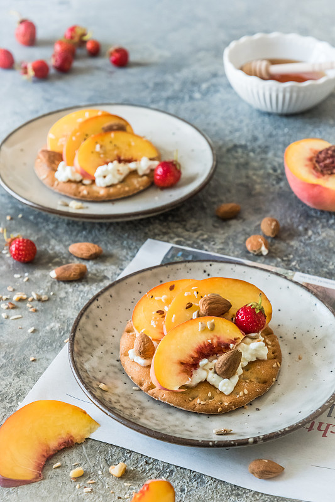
What is the distance between the camera and the small red strawberry seen at (251, 317)?
a) 17.2 cm b) 54.7 cm c) 30.7 cm
b)
From the camera, how far is the round cracker seen at (204, 389)?
a) 112.8 cm b) 54.1 cm c) 78.1 cm
b)
quick q: the point at (44, 219) farther from cam than the peach slice seen at (219, 287)?
a) No b) Yes
b)
Is the point at (180, 331) further away from the camera than the point at (0, 237)?
a) No b) Yes
a)
